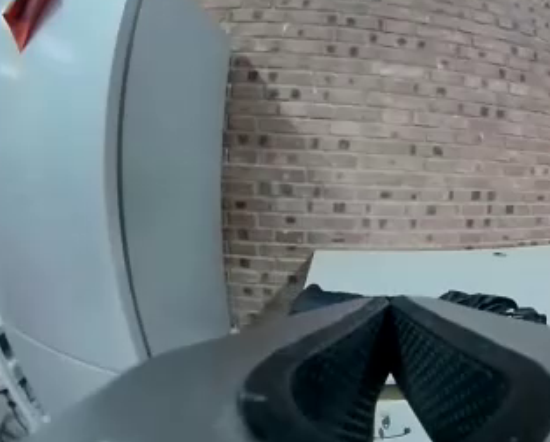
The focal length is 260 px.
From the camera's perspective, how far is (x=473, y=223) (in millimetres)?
869

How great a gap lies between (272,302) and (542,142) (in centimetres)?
136.1

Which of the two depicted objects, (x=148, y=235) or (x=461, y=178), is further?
(x=461, y=178)

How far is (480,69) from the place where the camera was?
69.6 cm

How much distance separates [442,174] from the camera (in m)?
0.849

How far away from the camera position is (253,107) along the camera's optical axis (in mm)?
946

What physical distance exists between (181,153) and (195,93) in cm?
16.6

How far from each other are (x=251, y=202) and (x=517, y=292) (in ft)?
3.165

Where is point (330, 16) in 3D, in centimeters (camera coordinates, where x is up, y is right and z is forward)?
(74.4, 14.7, 79.2)

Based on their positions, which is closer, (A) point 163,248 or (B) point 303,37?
(A) point 163,248

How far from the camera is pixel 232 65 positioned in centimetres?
92.5

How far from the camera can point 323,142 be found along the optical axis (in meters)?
0.921

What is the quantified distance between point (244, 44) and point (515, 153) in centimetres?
118.9

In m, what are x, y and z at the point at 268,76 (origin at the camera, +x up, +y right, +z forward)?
(0.514, -0.050, 0.903)

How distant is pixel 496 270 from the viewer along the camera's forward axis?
710mm

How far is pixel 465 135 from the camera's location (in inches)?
31.00

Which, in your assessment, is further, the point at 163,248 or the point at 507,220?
the point at 507,220

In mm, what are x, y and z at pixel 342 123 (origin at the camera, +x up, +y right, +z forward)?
(346, 226, 887)

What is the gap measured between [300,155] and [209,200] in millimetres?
346

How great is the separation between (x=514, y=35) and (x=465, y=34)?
255 millimetres

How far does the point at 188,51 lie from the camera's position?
0.613m
